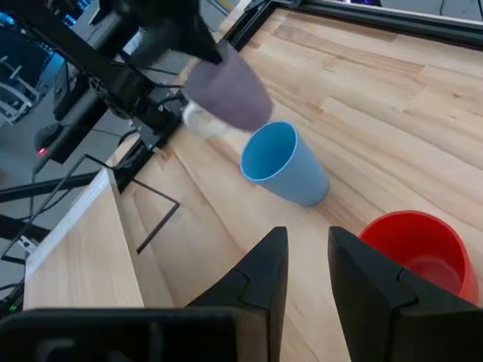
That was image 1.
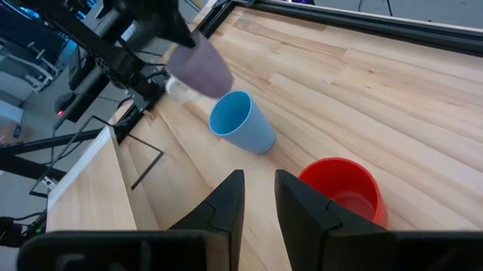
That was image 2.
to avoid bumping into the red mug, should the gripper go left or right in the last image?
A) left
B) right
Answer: A
